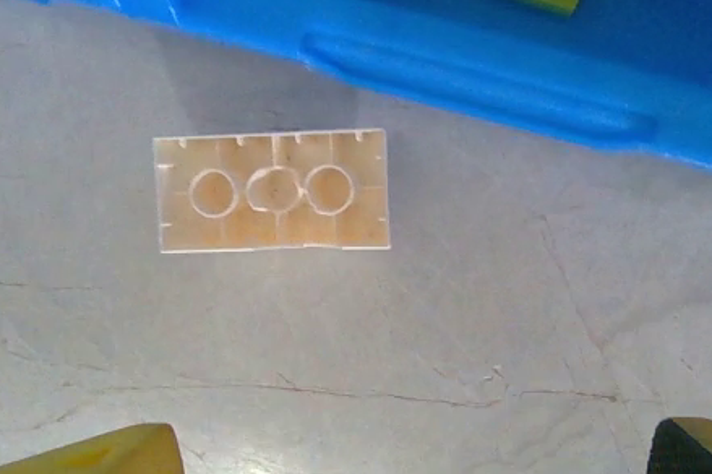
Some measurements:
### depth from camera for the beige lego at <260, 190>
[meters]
Close to 0.172m.

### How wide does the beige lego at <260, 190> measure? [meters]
Somewhere near 0.030m.

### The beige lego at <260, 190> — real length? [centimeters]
It's 6.3cm long.

